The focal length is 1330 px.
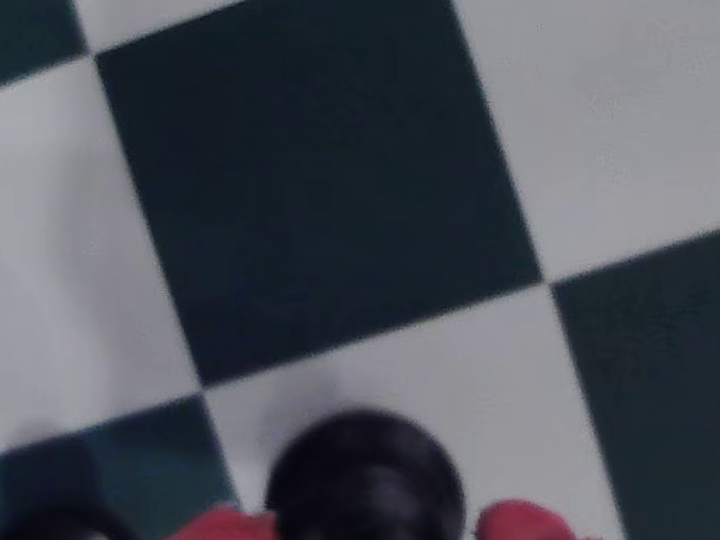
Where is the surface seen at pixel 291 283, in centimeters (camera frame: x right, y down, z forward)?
(-0.7, 0.1, 13.5)

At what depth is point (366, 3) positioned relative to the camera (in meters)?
0.132

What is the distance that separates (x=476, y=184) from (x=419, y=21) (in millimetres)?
17

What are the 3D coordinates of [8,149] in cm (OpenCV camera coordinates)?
(-3.7, -1.3, 13.6)

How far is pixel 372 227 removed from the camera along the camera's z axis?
0.134 m

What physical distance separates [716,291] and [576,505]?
2.6 cm

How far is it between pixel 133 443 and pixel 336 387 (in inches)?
0.89

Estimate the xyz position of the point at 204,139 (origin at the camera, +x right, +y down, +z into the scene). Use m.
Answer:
(-0.016, -0.013, 0.134)

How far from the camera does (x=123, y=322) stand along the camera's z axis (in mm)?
137

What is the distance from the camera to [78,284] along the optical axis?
137 mm

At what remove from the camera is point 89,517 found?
136 mm

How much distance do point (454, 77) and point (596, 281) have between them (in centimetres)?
2.5

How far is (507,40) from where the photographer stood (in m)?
0.131

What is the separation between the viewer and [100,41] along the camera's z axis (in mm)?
134

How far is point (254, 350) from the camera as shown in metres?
0.136

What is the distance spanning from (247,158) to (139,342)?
2.2 cm

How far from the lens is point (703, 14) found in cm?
12.9
